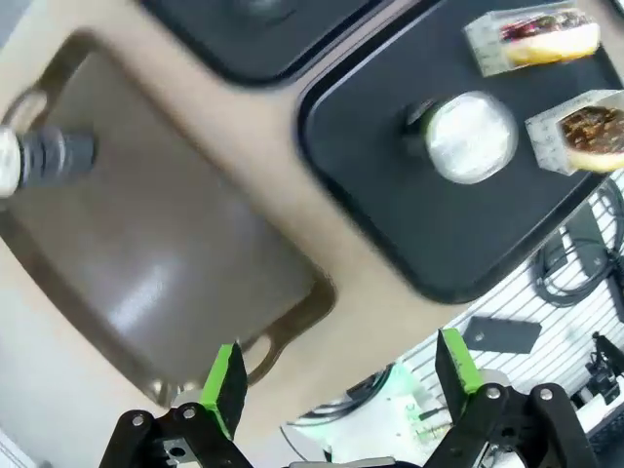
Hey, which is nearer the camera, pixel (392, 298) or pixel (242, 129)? pixel (242, 129)
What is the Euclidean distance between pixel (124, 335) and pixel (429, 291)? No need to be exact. 14in
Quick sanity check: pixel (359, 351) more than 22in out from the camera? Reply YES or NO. NO
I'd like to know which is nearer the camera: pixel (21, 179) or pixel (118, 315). pixel (21, 179)
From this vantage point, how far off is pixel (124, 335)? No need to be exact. 15in
